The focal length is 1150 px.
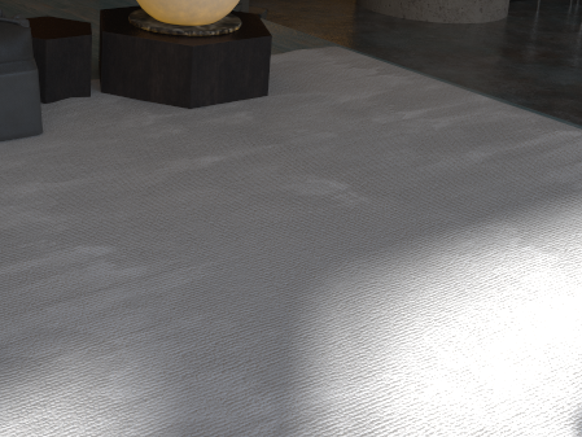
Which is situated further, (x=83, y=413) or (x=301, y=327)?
(x=301, y=327)

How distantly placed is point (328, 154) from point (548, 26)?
4649 mm

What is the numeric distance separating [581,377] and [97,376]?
1014 millimetres

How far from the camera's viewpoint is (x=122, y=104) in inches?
158

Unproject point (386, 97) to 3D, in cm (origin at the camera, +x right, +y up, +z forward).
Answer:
(36, 46, 434)

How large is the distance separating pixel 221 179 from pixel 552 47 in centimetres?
444

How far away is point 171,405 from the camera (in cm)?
226

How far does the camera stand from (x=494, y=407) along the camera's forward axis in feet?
7.76

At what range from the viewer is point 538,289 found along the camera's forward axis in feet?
9.47

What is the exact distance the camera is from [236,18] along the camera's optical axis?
4.31m

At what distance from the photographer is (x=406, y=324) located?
266 cm

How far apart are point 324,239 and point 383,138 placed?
91 centimetres

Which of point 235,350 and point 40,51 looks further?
point 40,51

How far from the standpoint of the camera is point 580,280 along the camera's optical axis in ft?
9.69

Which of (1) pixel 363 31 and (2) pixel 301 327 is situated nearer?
(2) pixel 301 327

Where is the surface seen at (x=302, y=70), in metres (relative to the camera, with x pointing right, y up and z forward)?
(0.05, 0.60, 4.62)

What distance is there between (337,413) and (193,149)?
152cm

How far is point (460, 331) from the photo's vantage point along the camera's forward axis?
2652 mm

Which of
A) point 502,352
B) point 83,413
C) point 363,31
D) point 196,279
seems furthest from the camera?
point 363,31

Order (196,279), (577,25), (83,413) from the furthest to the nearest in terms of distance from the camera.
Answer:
(577,25)
(196,279)
(83,413)

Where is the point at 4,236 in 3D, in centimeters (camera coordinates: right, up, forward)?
(-73, -5, 291)

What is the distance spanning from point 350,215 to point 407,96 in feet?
4.16

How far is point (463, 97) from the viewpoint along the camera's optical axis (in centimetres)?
442
